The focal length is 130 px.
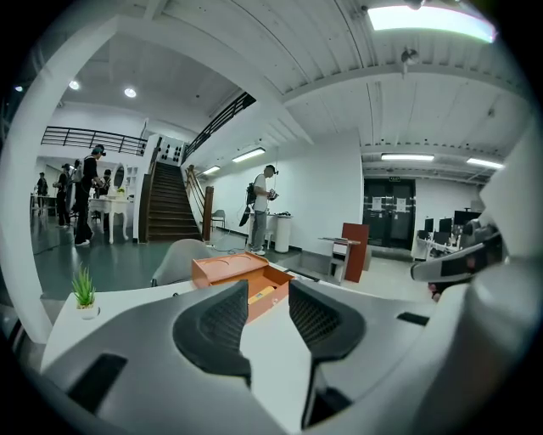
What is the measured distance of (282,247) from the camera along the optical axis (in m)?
2.55

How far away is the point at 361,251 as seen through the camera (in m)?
1.92

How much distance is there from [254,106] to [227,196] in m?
3.15

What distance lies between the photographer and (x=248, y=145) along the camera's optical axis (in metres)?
3.21

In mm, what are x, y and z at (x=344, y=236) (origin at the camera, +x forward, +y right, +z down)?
(2116, 1332, 348)

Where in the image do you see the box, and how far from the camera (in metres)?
[223, 269], 0.375 metres

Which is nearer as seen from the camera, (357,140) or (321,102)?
(321,102)

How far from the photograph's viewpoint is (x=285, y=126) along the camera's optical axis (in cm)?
238.0

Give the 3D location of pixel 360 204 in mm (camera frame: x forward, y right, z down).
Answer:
(2040, 1608, -237)

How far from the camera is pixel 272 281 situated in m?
0.45

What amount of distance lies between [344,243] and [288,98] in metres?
2.35

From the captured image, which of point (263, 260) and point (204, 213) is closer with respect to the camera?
point (263, 260)

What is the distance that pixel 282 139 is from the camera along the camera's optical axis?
291.3 centimetres

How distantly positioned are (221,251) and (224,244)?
1.941 feet

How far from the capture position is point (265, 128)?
7.799 feet

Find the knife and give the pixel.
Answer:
[260,294]

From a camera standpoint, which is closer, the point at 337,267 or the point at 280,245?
the point at 337,267

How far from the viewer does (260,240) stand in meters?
2.47

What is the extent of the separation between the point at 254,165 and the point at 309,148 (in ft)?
5.75
